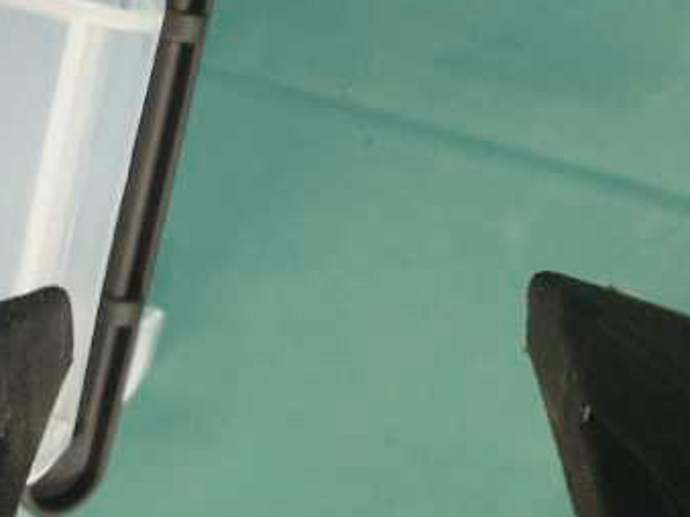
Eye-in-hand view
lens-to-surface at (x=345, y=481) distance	391 millimeters
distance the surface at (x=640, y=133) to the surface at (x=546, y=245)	39 millimeters
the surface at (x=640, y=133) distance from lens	357 millimeters
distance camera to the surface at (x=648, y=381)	116 millimeters
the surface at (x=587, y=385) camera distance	135 millimeters
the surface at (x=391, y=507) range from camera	391 millimeters
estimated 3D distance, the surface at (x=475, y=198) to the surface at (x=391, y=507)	96 millimeters
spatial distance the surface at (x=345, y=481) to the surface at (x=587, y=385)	262 millimeters
